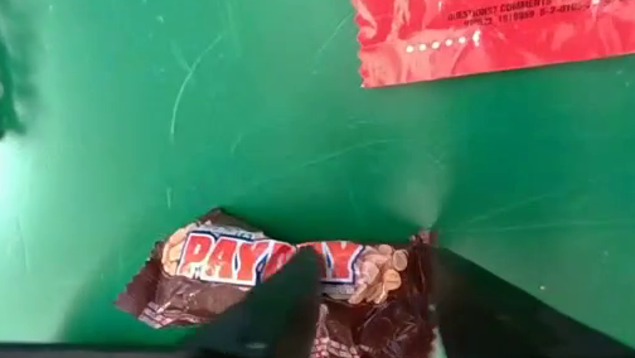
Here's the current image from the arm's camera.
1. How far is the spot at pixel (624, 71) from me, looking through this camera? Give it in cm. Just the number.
8.8
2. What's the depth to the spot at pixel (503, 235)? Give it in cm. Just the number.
10.8
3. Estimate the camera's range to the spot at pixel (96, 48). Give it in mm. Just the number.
131
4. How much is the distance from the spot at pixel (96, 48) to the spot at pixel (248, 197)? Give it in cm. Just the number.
6.6
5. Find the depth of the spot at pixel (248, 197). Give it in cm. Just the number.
13.1
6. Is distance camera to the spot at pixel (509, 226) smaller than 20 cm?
yes
